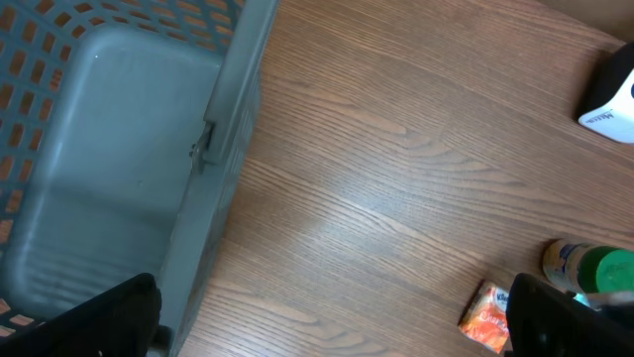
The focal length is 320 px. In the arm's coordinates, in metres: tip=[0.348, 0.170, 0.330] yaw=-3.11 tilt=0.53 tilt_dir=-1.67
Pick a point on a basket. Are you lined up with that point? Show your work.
Basket: pixel (131, 72)
Going straight down, the gripper lands at: (299, 221)
Gap right in the picture ~ -0.216 m
Gap up in the picture ~ 0.189 m
Picture right, in the arm's axes = (cos(yaw), sin(yaw)) = (cos(-3.11), sin(-3.11)) = (-1.000, -0.032)
Picture up, in the arm's axes = (-sin(yaw), cos(yaw)) = (0.032, -1.000)
Move = gap right * picture right + gap up * picture up = -0.216 * (-1.000, -0.032) + 0.189 * (0.032, -1.000) = (0.222, -0.182) m
Goal = tip + move = (0.348, 0.170) + (0.222, -0.182) = (0.570, -0.012) m
Length of the move = sqrt(0.222**2 + (-0.182)**2) = 0.287 m
Lined up (within 0.02 m)? 0.287 >= 0.02, so no
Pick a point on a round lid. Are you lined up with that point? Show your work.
Round lid: pixel (615, 269)
Going straight down, the gripper lands at: (299, 221)
Gap right in the picture ~ 0.359 m
Gap up in the picture ~ -0.048 m
Picture right, in the arm's axes = (cos(yaw), sin(yaw)) = (cos(-3.11), sin(-3.11)) = (-1.000, -0.032)
Picture up, in the arm's axes = (-sin(yaw), cos(yaw)) = (0.032, -1.000)
Move = gap right * picture right + gap up * picture up = 0.359 * (-1.000, -0.032) + (-0.048) * (0.032, -1.000) = (-0.361, 0.037) m
Goal = tip + move = (0.348, 0.170) + (-0.361, 0.037) = (-0.013, 0.207) m
Length of the move = sqrt((-0.361)**2 + 0.037**2) = 0.363 m
Lined up (within 0.02 m)? 0.363 >= 0.02, so no
